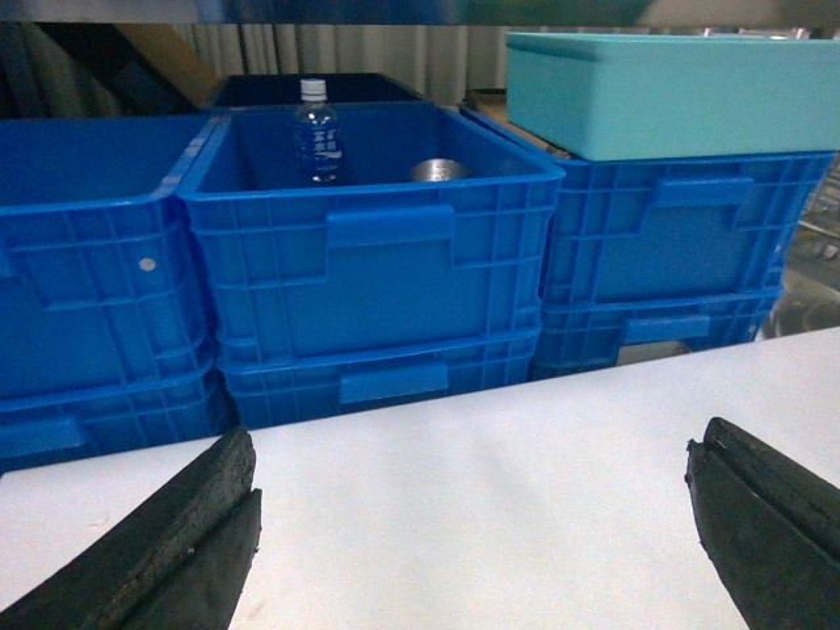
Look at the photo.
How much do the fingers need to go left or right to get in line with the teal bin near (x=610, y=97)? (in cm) right: 15cm
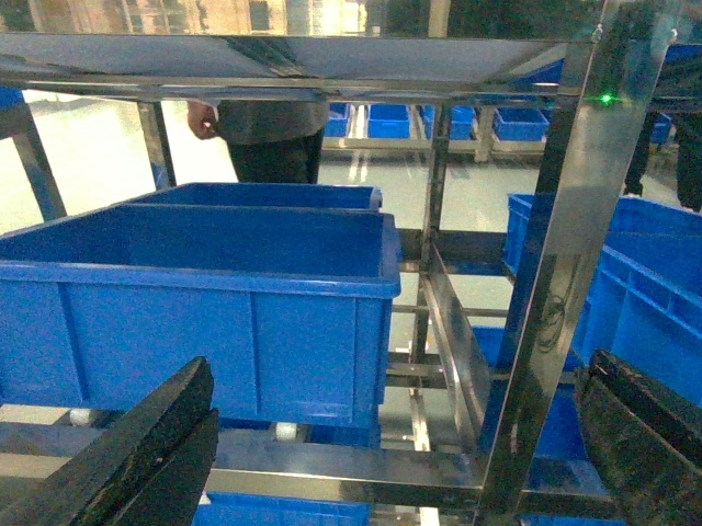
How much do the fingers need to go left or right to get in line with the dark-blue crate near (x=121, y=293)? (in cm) left: 24cm
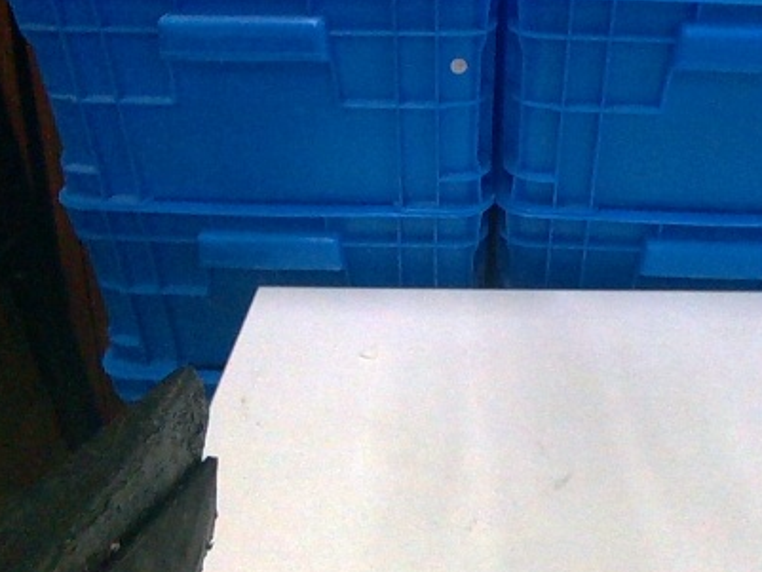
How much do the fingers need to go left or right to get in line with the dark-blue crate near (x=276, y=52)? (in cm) left: 12cm
